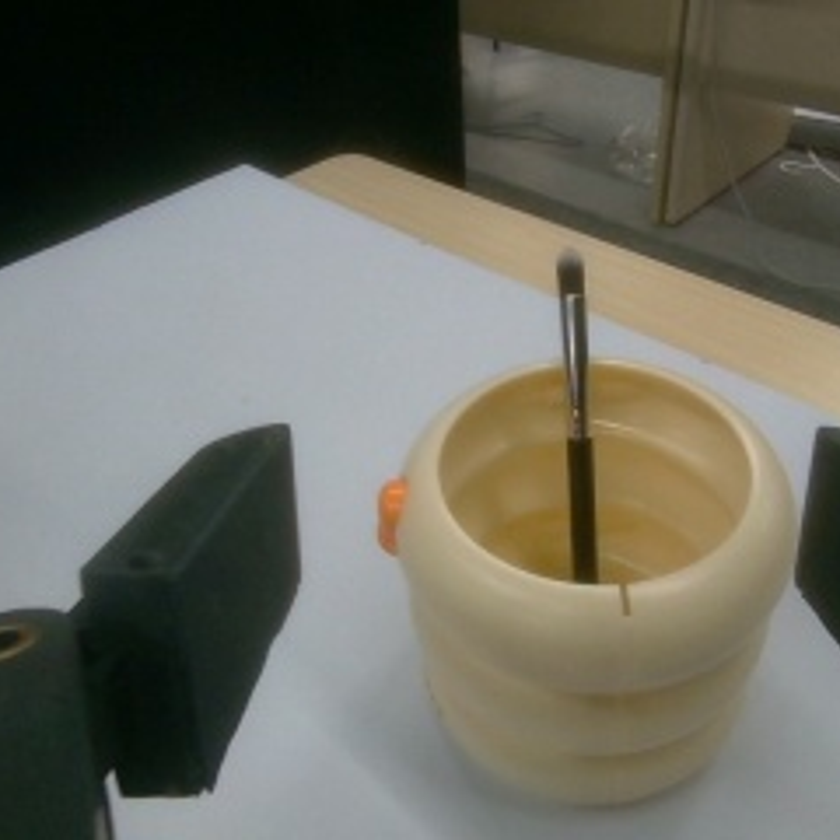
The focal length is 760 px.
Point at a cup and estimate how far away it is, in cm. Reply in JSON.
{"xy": [596, 645], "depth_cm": 16.7}
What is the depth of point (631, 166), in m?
2.111
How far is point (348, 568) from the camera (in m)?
0.298
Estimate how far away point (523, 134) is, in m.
2.304
